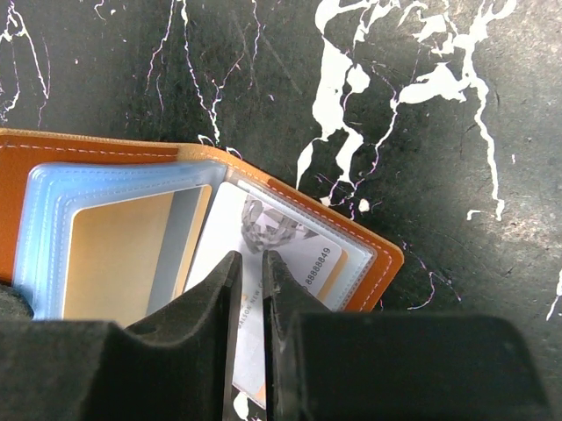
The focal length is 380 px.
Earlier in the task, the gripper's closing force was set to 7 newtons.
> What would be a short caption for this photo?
Gripper above an open card holder
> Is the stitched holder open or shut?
It is open, with its inside showing.
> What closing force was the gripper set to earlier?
It was set to 7 newtons.
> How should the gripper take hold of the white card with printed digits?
Pinch it gently by an exposed edge and slide it out without bending it.
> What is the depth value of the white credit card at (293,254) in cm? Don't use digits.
fifteen centimetres
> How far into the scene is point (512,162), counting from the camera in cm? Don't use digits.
twelve centimetres
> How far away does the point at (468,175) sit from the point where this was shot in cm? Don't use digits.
twelve centimetres
